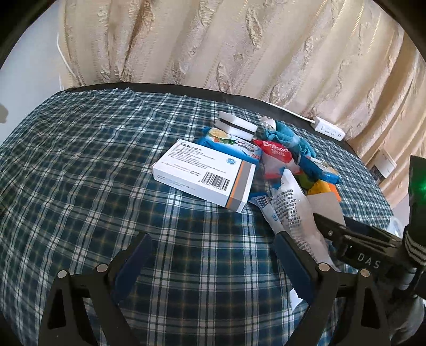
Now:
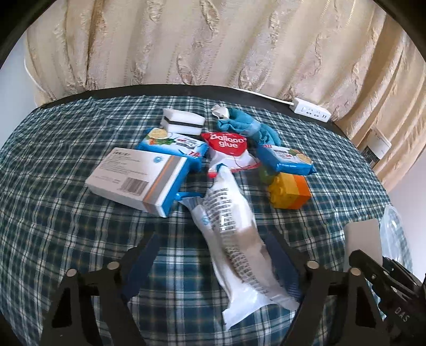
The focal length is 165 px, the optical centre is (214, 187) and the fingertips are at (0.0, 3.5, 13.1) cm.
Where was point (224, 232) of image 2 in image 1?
[291, 225]
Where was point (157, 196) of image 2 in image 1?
[242, 194]
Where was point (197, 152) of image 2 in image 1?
[256, 155]
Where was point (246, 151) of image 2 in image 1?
[292, 159]
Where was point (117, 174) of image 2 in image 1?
[193, 166]
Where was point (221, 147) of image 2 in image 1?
[273, 153]
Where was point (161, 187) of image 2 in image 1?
[243, 186]
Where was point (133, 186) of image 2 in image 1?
[216, 181]
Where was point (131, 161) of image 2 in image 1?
[205, 156]
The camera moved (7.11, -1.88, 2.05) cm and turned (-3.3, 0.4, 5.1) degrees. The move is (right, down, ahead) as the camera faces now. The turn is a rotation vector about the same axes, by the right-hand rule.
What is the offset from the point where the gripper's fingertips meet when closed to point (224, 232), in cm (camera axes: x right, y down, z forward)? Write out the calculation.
In image 1: (291, 225)
Lens distortion: too large to triangulate
Depth ~ 11.6 cm
Right of the camera = (x - centre x) * depth / focal length = (224 - 214) * 11.6 / 165 = 0.7 cm
Down from the camera = (y - centre y) * depth / focal length = (232 - 187) * 11.6 / 165 = 3.2 cm
Offset = (right, down, depth) - fingertips = (0.7, 3.2, 11.6) - (0.0, 3.5, 13.1) = (0.7, -0.3, -1.5) cm
Is that point where the fingertips would close? yes
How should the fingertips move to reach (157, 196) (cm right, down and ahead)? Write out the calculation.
In image 1: (242, 194)
Lens distortion: small
Corrected for the turn = (242, 194) rotated by (3.3, -0.4, -5.1) degrees = (241, 182)
Shift in x = 241 - 157 = 84 px
Pixels from centre = 241 - 214 = 27 px
Depth = (focal length * move right - pixels from centre * move ahead) / shift = (165 * 7.11 - 27 * 2.05) / 84 = (1173.15 - 55.35) / 84 = 1117.8 / 84 = 13.3 cm
Right of the camera ~ -4.8 cm
Down from the camera ~ 0.8 cm
Offset = (right, down, depth) - fingertips = (-4.8, 0.8, 13.3) - (0.0, 3.5, 13.1) = (-4.8, -2.7, 0.2) cm
Is that point where the fingertips would close? no
